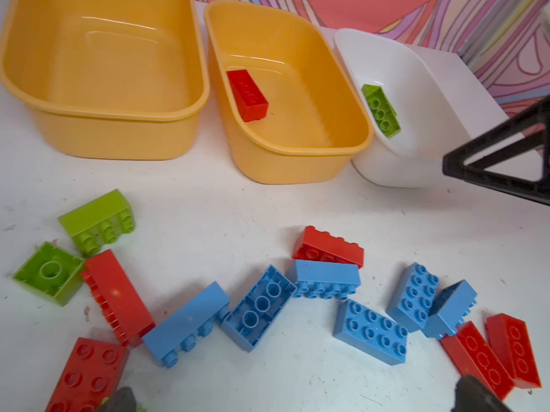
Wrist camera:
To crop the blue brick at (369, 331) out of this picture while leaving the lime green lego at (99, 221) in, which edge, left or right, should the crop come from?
Right

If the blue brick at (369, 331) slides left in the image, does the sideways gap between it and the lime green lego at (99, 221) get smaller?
Yes

